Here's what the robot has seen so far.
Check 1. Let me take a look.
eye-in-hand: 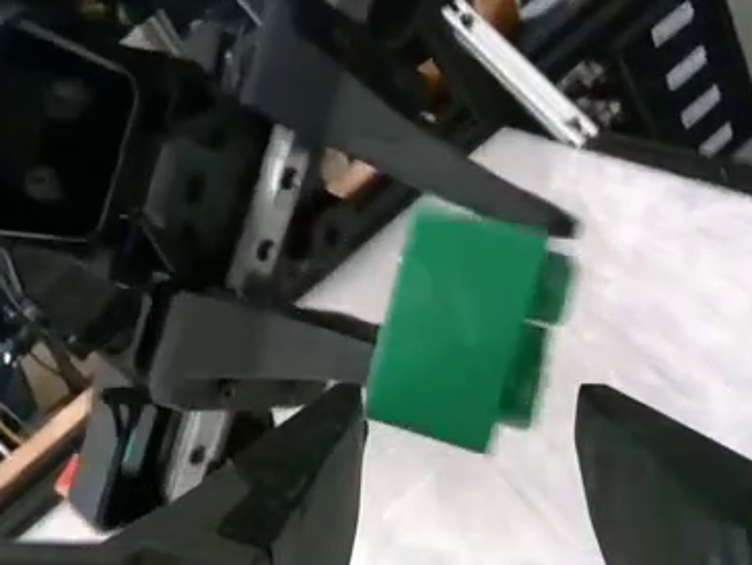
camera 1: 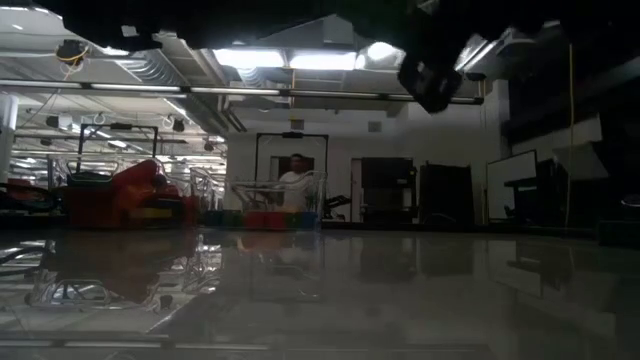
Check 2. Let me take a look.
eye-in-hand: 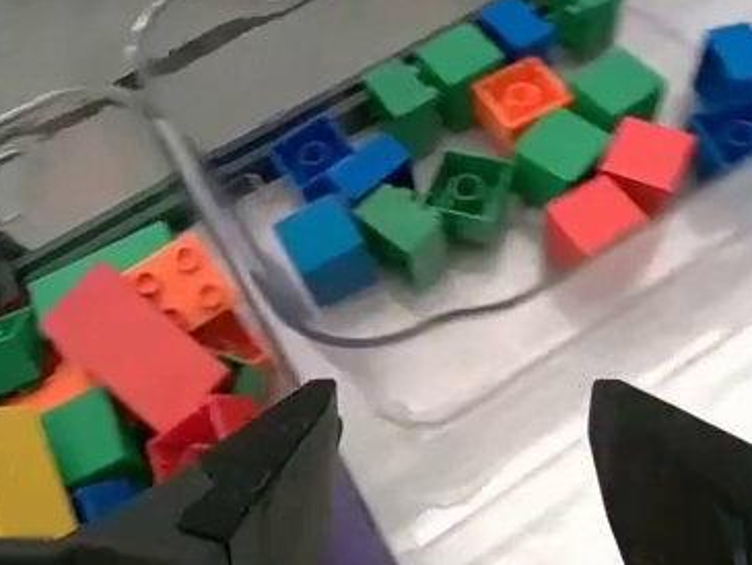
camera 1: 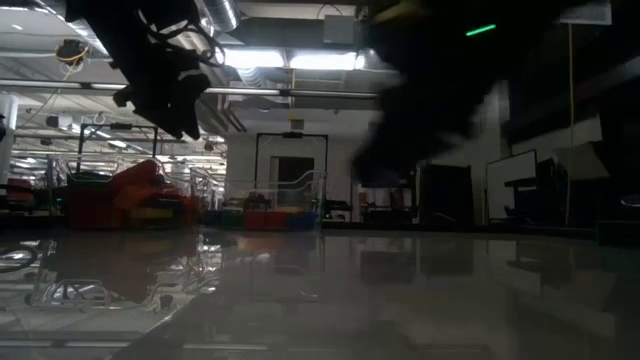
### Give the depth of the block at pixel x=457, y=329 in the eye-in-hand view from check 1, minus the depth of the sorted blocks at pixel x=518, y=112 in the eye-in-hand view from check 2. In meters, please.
-0.202

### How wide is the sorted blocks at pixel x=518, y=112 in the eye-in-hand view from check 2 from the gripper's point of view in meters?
0.039

